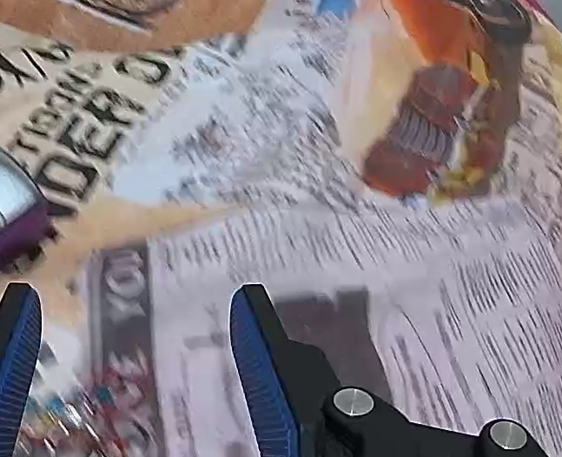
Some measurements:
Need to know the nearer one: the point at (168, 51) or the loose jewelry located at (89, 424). It looks like the loose jewelry located at (89, 424) is nearer.
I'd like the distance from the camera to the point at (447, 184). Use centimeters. Estimated at 38.3 cm.
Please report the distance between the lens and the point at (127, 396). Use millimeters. Its depth is about 212 mm.
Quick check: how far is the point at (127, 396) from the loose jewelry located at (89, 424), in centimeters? Looks like 2.1 cm.
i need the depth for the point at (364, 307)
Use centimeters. The point at (364, 307) sits about 27.8 cm away.
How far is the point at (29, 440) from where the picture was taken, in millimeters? Close to 184 mm.
